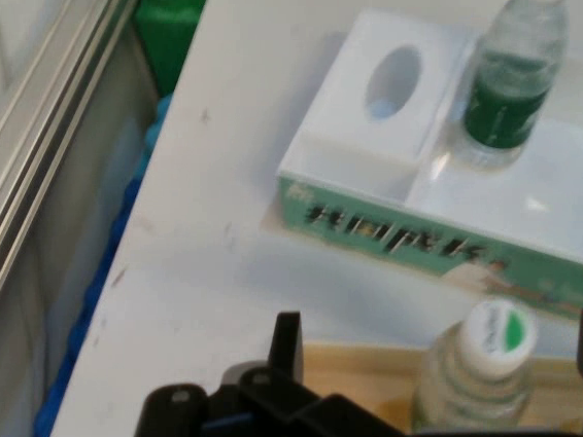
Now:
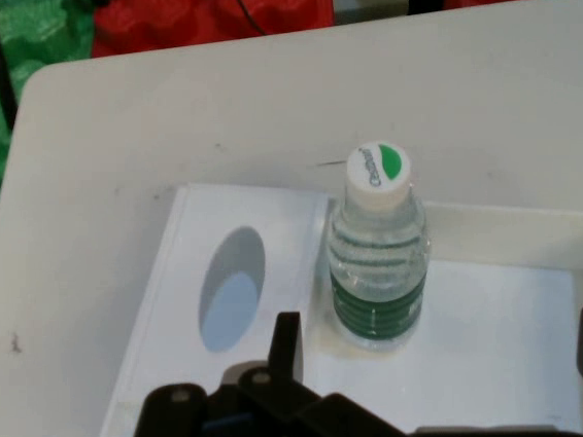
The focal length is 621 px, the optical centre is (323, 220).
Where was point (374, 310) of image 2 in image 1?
[504, 107]
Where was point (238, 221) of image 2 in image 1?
[405, 39]
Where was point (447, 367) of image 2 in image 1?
[538, 190]
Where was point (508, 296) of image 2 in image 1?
out of view
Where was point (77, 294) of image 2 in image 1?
[254, 91]
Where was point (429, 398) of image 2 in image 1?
[519, 207]
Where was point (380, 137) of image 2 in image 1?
hidden
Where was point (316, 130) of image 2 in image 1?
[461, 15]
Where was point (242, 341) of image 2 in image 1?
[397, 115]
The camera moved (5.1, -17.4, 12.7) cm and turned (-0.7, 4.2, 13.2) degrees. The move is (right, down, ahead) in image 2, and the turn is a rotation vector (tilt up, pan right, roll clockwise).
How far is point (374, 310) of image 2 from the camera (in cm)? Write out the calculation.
Match in image 1: (504, 107)
Lens distortion: small
Corrected for the turn = (504, 107) rotated by (0.7, -4.2, -13.2) degrees = (426, 68)
Parallax in y = 68 - 310 = -242 px
Pixels from centre = 68 - 220 = -152 px
Depth = (focal length * move down - pixels from centre * move ahead) / parallax = (621 * (-17.4) - (-152) * 12.7) / (-242) = (-10805.4 - (-1930.4)) / (-242) = -8875 / (-242) = 36.7 cm
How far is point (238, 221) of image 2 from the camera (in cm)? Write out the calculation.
Match in image 1: (405, 39)
Lens distortion: small
Corrected for the turn = (405, 39) rotated by (0.7, -4.2, -13.2) degrees = (315, 23)
Parallax in y = 23 - 221 = -198 px
Pixels from centre = 23 - 220 = -197 px
Depth = (focal length * move down - pixels from centre * move ahead) / parallax = (621 * (-17.4) - (-197) * 12.7) / (-198) = (-10805.4 - (-2501.9)) / (-198) = -8303.5 / (-198) = 41.9 cm
